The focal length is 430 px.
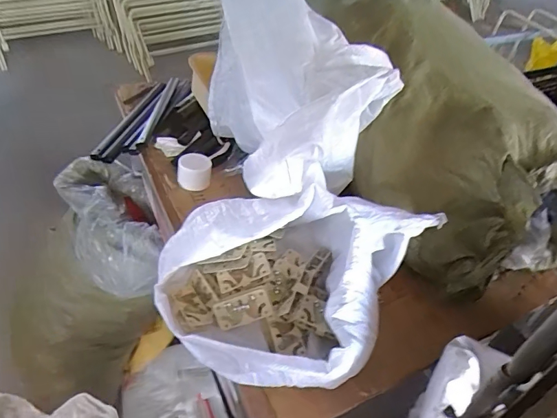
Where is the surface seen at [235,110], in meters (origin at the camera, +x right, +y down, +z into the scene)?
(-0.087, -0.199, 0.864)

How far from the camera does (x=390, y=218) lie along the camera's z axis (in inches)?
24.70

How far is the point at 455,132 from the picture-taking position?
75.1 cm

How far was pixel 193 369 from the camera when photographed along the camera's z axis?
4.281 feet

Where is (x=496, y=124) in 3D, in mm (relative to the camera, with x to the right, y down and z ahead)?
(377, -147, 741)

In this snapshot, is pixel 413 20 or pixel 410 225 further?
pixel 413 20

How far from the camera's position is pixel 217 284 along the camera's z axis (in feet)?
2.149

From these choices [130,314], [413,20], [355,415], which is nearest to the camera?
[413,20]

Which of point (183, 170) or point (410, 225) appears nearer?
point (410, 225)

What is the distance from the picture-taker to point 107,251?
3.657 ft

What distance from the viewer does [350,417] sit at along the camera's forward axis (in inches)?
53.16

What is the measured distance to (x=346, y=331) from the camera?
19.70 inches

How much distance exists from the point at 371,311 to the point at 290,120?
10.70 inches

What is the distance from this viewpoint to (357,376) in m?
0.576

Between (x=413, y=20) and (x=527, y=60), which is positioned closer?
(x=413, y=20)

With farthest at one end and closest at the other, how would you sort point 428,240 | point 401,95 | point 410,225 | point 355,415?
point 355,415, point 401,95, point 428,240, point 410,225

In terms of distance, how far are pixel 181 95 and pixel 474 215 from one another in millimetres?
782

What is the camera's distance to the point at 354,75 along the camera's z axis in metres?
0.547

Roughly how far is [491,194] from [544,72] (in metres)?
1.515

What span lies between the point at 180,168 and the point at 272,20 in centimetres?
33.3

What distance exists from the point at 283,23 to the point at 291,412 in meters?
0.547

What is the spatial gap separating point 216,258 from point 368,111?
14.01 inches

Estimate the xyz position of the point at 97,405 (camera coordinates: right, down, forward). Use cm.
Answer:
(-15.5, 16.8, 36.6)
